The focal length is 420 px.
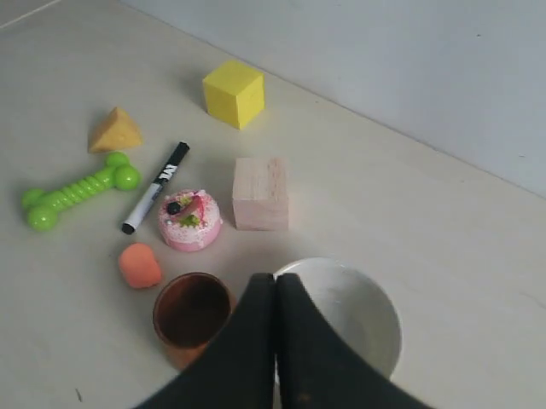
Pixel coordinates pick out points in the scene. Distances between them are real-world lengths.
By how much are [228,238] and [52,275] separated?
7.53 inches

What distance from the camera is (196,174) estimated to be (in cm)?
54.3

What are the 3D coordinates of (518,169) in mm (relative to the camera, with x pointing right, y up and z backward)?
(293, 22, -504)

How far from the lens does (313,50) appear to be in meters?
0.594

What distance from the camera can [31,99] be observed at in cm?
64.5

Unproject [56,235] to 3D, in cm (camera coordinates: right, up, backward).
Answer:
(-24.8, -5.5, -48.9)

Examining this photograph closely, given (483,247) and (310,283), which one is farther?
(483,247)

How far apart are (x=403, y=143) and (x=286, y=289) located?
1.664 ft

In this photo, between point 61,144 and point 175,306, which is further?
point 61,144

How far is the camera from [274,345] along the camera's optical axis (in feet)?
0.320

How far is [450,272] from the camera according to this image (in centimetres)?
44.7

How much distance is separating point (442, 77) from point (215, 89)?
0.283 meters

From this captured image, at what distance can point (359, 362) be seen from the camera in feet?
0.246

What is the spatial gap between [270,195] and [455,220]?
8.73 inches

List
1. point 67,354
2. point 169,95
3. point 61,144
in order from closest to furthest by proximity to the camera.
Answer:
point 67,354, point 61,144, point 169,95

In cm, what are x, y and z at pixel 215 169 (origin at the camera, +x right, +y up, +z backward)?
(-7.3, 2.3, -54.7)

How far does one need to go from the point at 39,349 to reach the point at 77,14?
2.104 feet

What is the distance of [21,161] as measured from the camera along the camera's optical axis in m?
0.564

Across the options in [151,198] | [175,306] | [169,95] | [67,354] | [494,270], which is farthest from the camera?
[169,95]

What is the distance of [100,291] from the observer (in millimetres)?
443

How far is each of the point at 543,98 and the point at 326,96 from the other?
0.935 feet

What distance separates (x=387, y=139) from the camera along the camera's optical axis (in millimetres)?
580

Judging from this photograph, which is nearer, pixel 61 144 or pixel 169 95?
pixel 61 144
